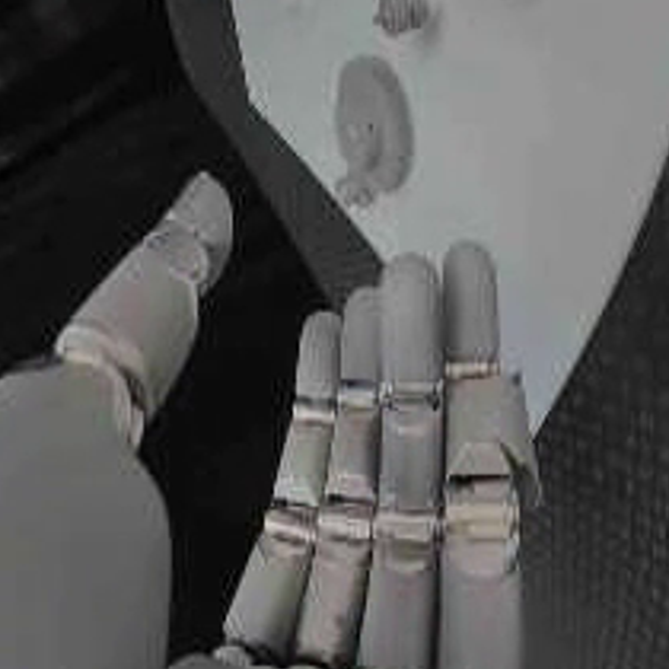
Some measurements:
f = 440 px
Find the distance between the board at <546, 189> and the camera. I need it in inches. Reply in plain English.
I'd say 6.1 inches.
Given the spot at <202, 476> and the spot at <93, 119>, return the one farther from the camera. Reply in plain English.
The more distant is the spot at <93, 119>.
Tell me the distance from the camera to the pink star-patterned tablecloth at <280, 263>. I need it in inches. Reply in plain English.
This photo doesn't show any pink star-patterned tablecloth.
